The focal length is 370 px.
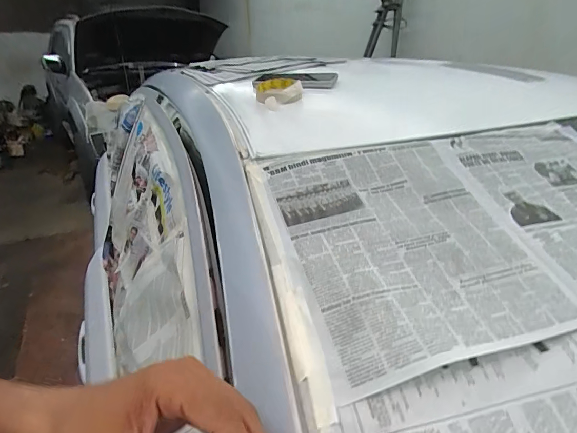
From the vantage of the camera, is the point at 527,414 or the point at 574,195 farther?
the point at 574,195

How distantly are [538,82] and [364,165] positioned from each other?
97.0cm

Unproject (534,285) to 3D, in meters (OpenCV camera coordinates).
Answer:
(0.245, 0.069, 0.370)

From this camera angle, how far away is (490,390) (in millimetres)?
307

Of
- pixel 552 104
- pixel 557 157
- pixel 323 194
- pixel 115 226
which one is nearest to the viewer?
pixel 323 194

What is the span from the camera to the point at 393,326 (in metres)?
0.323

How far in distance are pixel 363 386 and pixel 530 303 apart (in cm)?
18.7

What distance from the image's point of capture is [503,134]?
0.586m

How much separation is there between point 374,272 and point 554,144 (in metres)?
0.418

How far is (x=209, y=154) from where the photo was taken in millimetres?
666

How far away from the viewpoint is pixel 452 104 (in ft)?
3.787

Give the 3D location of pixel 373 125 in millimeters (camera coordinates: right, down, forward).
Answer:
(257, -274, 1122)

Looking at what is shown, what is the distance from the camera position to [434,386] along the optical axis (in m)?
0.307

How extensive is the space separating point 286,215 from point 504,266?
0.238 meters

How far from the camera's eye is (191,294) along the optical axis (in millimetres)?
419

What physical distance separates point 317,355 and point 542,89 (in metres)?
1.241

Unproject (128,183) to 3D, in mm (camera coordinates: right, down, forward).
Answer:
(-342, -70, 795)

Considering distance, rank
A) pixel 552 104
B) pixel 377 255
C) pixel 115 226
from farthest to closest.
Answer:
1. pixel 552 104
2. pixel 115 226
3. pixel 377 255

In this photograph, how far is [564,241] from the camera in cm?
42.1

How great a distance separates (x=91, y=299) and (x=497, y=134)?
0.978 m

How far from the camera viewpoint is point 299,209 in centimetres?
43.7

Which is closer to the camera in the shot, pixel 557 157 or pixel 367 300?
pixel 367 300

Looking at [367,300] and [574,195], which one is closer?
[367,300]
